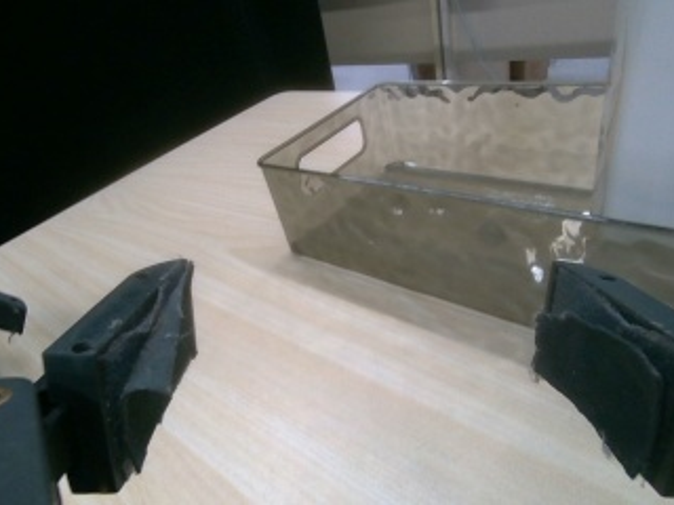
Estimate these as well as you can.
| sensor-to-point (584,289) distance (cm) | 8.4 |
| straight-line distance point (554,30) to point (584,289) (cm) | 167.8 |
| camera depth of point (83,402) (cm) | 6.4 |
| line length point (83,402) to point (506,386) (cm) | 20.3 |
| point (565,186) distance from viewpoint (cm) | 34.5 |
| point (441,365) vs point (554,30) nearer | point (441,365) |
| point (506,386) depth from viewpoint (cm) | 22.3 |
